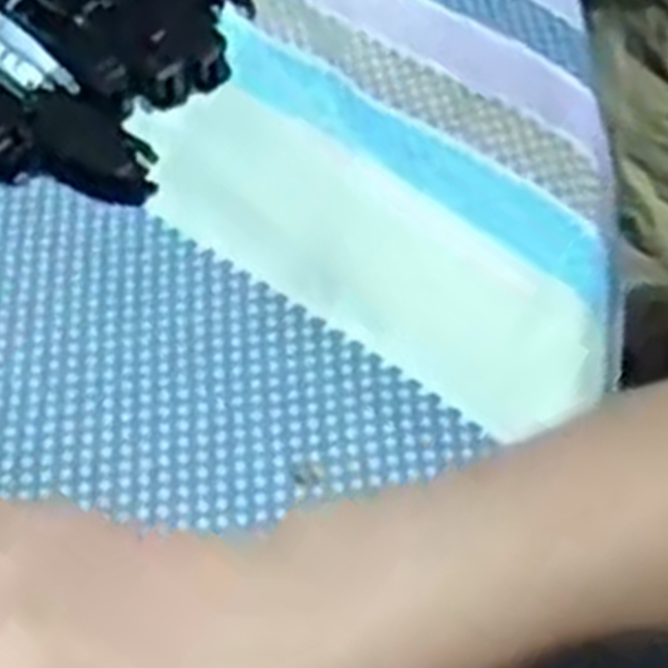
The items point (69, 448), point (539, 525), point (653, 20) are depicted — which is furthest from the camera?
point (653, 20)

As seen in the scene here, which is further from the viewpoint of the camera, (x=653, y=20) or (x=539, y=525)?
(x=653, y=20)

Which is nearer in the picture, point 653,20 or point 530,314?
point 530,314

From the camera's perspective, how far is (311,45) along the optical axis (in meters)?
0.522

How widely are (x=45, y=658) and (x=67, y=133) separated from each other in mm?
206

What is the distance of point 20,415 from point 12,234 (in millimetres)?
66

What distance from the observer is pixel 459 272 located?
1.569 ft

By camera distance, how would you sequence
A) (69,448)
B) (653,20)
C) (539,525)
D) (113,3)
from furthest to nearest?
(653,20)
(113,3)
(69,448)
(539,525)

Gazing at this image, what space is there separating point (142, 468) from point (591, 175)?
0.177 metres

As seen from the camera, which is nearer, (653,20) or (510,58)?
(510,58)

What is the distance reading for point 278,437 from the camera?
43.4 centimetres

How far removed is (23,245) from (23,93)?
0.178 feet

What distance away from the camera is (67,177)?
0.478 meters

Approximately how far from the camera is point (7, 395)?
1.429 ft

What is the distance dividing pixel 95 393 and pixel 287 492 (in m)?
0.062

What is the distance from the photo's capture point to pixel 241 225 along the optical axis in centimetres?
48.3

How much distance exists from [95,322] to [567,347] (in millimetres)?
136

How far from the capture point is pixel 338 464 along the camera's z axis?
16.86 inches

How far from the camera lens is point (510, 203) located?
1.615 ft

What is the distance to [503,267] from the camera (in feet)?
1.573

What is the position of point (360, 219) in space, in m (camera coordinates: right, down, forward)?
(0.008, -0.036, 0.486)

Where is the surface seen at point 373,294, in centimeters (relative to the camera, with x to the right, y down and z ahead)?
(1.2, -1.2, 47.2)

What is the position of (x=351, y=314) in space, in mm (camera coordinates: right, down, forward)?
(5, -6, 462)
